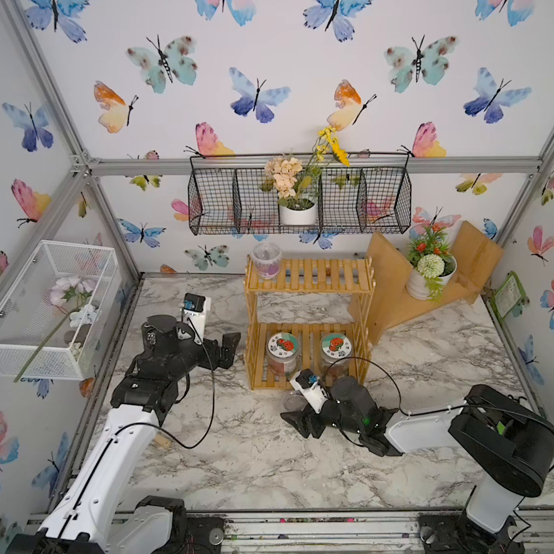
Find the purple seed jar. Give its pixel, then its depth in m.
(267, 255), 0.807 m
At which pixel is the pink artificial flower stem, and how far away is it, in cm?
(71, 292), 75.9 cm
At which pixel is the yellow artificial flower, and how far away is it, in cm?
(327, 138), 83.4 cm
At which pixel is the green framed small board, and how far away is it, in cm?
(511, 293), 112.5 cm
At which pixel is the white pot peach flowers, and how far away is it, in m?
(295, 183), 0.842 m
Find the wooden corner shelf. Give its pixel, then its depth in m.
(385, 302), 0.962 m
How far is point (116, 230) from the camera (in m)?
1.109
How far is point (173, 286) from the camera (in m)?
1.217
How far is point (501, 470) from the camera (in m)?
0.476
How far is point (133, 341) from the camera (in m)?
1.072
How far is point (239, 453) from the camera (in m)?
0.867
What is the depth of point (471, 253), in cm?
107.1
